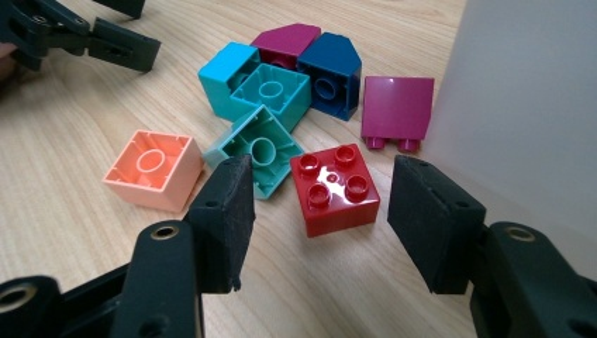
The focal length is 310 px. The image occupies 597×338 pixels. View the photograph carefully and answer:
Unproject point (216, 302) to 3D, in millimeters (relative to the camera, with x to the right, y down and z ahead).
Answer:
(-33, 54, 123)

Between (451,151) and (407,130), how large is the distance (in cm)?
4.4

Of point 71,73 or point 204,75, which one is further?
point 71,73

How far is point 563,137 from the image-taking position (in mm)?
67

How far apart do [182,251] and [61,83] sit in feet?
0.779

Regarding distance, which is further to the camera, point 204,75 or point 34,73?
point 34,73

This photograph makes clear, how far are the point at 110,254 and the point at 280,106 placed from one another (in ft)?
0.357

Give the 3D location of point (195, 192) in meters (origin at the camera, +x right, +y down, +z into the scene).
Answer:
(-0.052, 0.012, 0.155)

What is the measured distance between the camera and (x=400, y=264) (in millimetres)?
125

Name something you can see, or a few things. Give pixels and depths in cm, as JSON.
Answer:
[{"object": "red brick", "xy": [335, 189], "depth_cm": 12.7}]

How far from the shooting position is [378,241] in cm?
13.1

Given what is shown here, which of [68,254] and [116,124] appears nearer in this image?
[68,254]

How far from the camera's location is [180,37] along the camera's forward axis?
244 millimetres

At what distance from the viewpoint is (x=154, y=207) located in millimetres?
148

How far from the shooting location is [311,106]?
0.591 ft

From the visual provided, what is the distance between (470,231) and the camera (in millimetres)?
69

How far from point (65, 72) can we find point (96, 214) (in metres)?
0.146

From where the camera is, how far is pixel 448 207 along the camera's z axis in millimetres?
70
